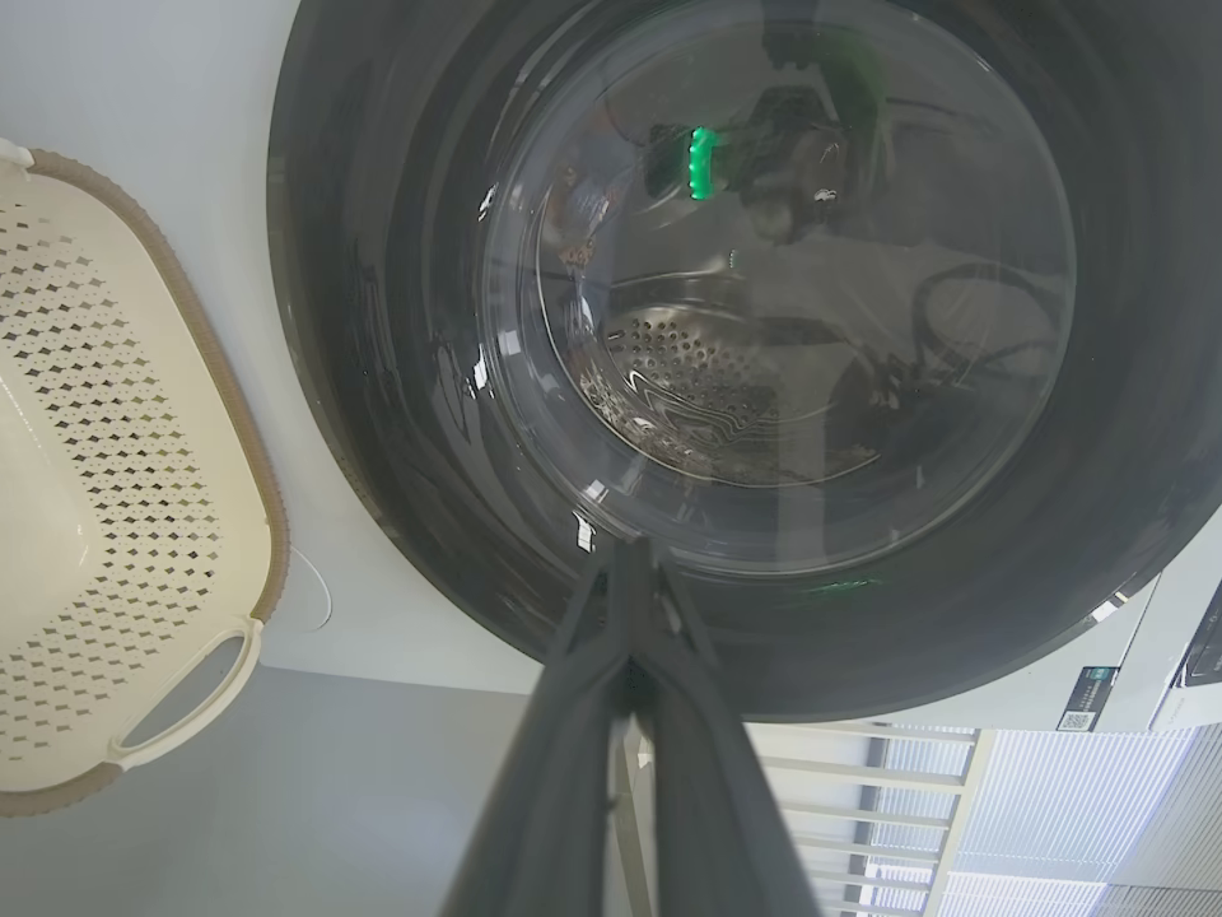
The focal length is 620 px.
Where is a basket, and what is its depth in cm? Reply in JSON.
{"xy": [63, 520], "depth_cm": 40.0}
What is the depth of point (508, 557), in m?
0.364
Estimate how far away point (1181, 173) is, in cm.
23.7
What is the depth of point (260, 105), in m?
0.299
